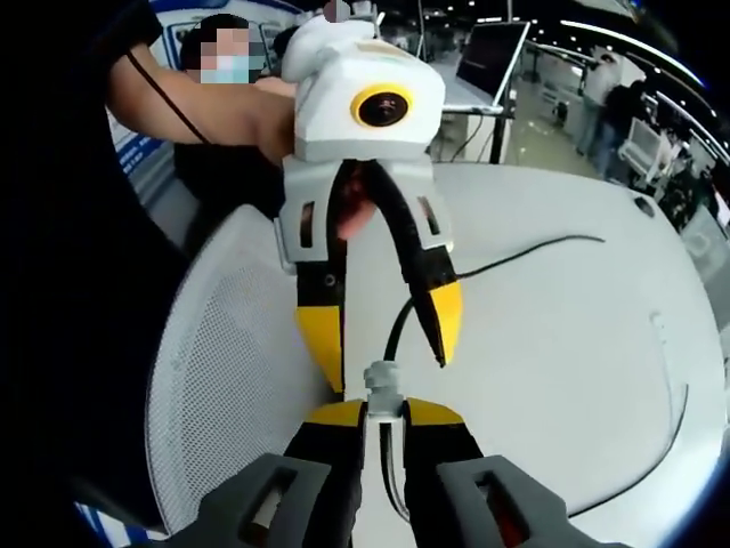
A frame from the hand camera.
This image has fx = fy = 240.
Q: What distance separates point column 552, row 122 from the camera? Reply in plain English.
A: Roughly 252.6cm.
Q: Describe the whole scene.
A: A white hand-held gripper with yellow-tipped jaws reaches over a pale work surface, facing another gripper at the bottom edge that holds a small pale fitting with a dark cable. More dark cable lies on the surface. Behind it is a brightly lit indoor space with people and equipment.
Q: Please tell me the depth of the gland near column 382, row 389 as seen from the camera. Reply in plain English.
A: Looks like 11.1cm.
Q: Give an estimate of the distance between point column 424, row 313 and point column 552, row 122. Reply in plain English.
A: My estimate is 465.3cm.
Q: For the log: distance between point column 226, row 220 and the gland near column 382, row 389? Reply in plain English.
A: Approximately 23.2cm.
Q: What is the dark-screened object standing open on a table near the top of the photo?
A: It is an open laptop.
